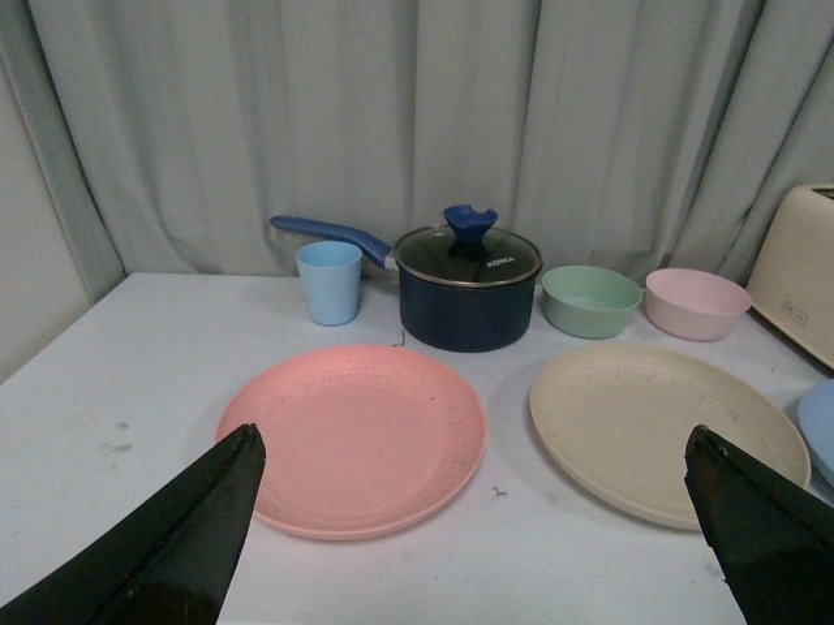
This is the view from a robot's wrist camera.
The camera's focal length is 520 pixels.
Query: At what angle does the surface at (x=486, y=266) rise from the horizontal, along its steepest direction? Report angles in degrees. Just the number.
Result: 9
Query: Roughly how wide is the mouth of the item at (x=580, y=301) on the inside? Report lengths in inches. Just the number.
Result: 4.2
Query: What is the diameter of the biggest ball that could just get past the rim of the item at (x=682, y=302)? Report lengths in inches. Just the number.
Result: 4.4
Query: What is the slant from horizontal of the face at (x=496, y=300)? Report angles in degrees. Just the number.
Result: 82
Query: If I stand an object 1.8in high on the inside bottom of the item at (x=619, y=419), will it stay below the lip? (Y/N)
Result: N.
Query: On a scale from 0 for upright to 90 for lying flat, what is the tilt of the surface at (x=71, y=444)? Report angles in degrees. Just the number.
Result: 90
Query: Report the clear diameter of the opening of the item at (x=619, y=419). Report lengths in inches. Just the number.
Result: 8.6
